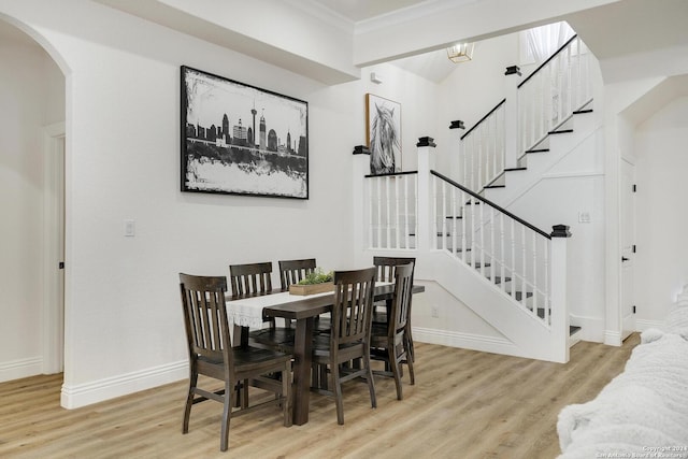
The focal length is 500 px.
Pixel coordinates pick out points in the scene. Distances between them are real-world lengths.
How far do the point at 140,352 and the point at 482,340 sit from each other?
322 cm

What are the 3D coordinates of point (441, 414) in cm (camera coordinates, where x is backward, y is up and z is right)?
(-332, -122, 64)

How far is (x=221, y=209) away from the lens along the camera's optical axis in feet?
14.8

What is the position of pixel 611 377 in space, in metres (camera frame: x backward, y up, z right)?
(-4.12, -1.21, 2.18)

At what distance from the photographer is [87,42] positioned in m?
3.60

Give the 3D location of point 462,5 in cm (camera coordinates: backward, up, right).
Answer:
(-461, 205, 109)

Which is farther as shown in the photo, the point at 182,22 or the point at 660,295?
the point at 660,295

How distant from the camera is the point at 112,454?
275 centimetres

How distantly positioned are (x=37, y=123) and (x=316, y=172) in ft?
8.77

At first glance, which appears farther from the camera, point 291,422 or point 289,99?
point 289,99

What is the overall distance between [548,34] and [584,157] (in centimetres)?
282

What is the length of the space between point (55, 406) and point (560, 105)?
227 inches

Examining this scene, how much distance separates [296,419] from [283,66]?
135 inches

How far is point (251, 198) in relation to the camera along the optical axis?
479 centimetres

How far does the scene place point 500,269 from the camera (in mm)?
5801

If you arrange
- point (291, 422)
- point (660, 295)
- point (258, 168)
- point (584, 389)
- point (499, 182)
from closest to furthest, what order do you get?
point (291, 422) < point (584, 389) < point (258, 168) < point (660, 295) < point (499, 182)

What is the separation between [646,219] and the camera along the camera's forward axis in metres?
5.73

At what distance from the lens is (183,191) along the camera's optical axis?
4191 millimetres

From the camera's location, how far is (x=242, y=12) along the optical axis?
423 cm

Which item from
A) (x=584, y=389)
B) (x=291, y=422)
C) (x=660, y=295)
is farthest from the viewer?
(x=660, y=295)

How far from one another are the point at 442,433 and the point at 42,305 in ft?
11.6

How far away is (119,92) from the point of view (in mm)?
3797

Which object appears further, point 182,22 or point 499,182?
point 499,182
